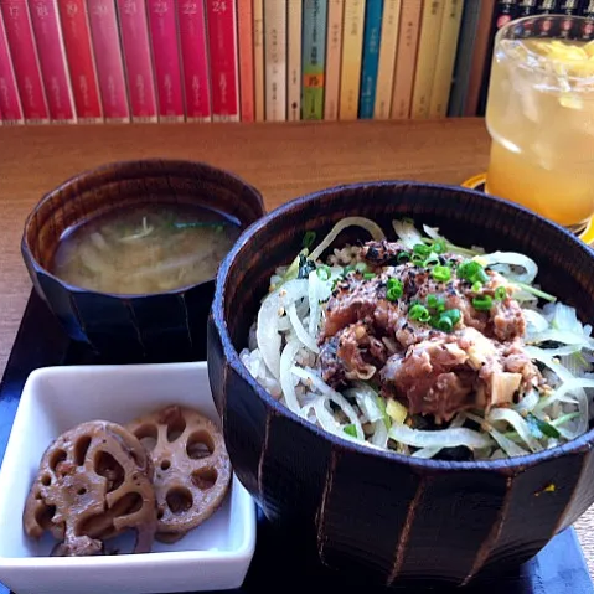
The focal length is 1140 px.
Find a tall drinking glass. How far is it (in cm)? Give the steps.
Pixel: (561, 112)
Endpoints: (541, 213), (580, 17)
Apparent size = √((580 - 541)² + (213 - 17)²) = 200 px
Real size ≈ 10.5 cm
Depth = focal length · real size / apparent size = 1140 · 10.5 / 200 = 59.9 cm
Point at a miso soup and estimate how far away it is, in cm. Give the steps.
Pixel: (146, 248)
Endpoints: (55, 263), (238, 233)
Apparent size = √((238 - 55)² + (263 - 233)²) = 185 px
Real size ≈ 9.1 cm
Depth = focal length · real size / apparent size = 1140 · 9.1 / 185 = 56.1 cm
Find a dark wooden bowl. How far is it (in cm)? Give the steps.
Pixel: (133, 311)
Endpoints: (86, 341), (182, 163)
Apparent size = √((182 - 86)² + (341 - 163)²) = 202 px
Real size ≈ 9.2 cm
Depth = focal length · real size / apparent size = 1140 · 9.2 / 202 = 51.9 cm
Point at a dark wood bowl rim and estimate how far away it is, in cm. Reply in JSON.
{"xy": [430, 463], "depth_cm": 38.4}
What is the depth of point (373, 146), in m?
0.698
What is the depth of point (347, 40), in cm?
69.2
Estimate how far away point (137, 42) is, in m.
0.682
